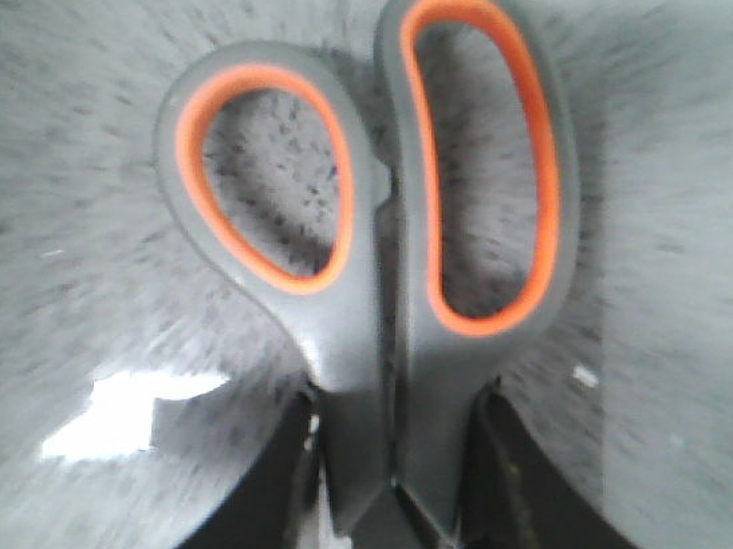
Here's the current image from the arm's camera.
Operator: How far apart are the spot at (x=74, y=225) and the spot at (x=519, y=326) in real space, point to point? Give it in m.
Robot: 0.083 m
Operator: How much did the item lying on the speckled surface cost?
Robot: Can't tell from the photo
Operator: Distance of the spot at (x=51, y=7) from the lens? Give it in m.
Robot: 0.123 m
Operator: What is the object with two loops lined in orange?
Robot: It is a pair of scissors.
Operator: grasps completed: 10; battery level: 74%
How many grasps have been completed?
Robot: 10 grasps
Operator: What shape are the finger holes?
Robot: Elongated ovals
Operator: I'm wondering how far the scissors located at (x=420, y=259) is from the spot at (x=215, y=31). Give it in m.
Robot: 0.057 m
